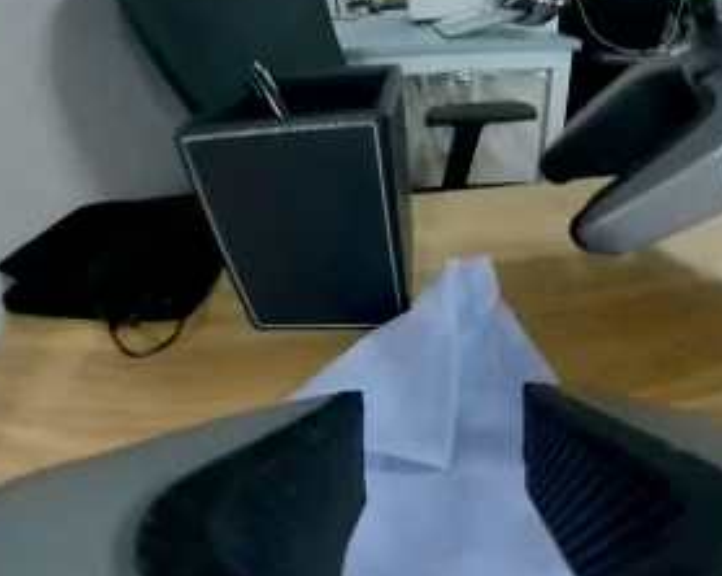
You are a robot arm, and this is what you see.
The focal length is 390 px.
- Judge whether the spot at pixel x=424, y=447 lies more than 10 cm away from the camera.
- Yes
- Am I right that the spot at pixel x=666, y=131 is closer to the camera than the spot at pixel x=455, y=247, or not?
- Yes
- Which would the camera see as farther away: the spot at pixel x=346, y=348 or the spot at pixel x=609, y=478?
- Out of the spot at pixel x=346, y=348 and the spot at pixel x=609, y=478, the one further from the camera is the spot at pixel x=346, y=348.
- How far away from the viewer does the spot at pixel x=383, y=317 sit? (Unit: centimeters)
- The camera sees the spot at pixel x=383, y=317 at a depth of 20.2 cm.
- Judging from the image, how far is the spot at pixel x=383, y=317 from the spot at pixel x=346, y=348? (Unit: centimeters)
- The real-world distance between the spot at pixel x=383, y=317 and the spot at pixel x=346, y=348 is approximately 2.4 cm.
